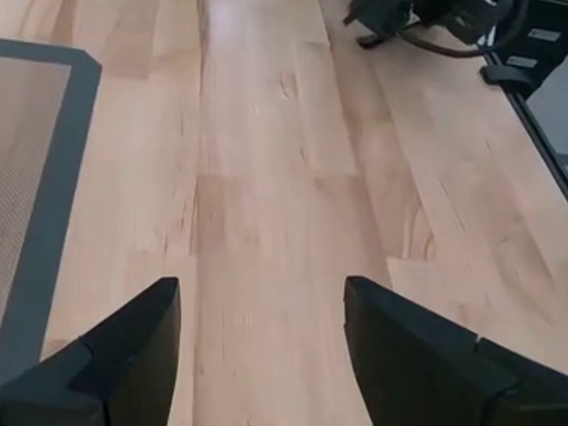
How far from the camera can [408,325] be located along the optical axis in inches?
3.22

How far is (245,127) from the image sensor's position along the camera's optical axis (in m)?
0.418

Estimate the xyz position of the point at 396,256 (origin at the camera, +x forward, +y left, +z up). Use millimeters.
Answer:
(378, -82, -32)

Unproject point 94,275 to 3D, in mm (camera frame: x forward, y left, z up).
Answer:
(292, 118, -39)

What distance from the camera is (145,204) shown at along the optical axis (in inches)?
13.29

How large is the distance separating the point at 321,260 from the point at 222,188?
0.090 metres

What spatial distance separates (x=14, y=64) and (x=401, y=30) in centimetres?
42.0

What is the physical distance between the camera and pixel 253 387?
28.2 centimetres

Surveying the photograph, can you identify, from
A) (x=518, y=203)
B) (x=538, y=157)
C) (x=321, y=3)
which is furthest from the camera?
(x=321, y=3)

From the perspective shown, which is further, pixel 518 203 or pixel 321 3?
pixel 321 3

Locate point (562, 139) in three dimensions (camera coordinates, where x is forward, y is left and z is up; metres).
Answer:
(2.224, -1.168, 0.309)

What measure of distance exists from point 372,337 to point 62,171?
0.303m

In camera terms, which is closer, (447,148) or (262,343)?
(262,343)

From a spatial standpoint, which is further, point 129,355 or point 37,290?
point 37,290

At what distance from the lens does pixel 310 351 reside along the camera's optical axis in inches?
12.11

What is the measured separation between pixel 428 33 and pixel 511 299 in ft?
1.166

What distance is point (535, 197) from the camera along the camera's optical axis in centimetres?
47.1

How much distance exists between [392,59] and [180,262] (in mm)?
360

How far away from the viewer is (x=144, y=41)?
1.486 ft

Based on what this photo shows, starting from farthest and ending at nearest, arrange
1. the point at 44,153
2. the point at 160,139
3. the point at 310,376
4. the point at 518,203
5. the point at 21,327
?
the point at 518,203, the point at 160,139, the point at 44,153, the point at 310,376, the point at 21,327

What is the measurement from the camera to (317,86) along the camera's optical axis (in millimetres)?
483

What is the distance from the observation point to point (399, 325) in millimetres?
82

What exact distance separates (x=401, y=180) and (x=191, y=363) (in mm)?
245
